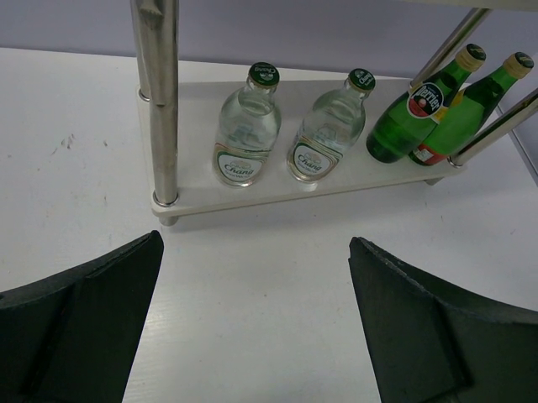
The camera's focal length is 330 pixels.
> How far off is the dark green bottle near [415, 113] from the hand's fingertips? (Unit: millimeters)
350 millimeters
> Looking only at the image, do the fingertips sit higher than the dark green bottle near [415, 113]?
no
